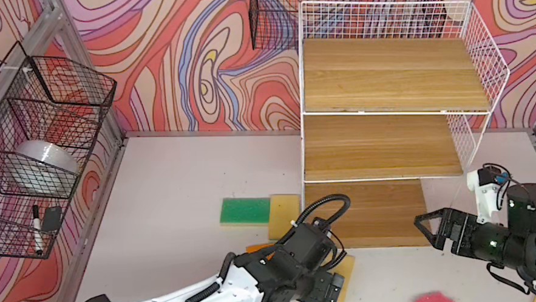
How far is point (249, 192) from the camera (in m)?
1.100
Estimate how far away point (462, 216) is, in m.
0.680
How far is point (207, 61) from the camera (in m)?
1.111
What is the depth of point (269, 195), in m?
1.092
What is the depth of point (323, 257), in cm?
68.9
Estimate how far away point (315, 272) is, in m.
0.690
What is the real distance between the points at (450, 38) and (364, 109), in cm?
26.6
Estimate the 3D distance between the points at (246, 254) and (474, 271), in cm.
58.1
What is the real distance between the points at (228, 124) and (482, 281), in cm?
76.8
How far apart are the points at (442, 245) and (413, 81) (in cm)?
27.1
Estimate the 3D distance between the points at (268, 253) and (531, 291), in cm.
37.1
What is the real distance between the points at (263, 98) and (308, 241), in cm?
61.4
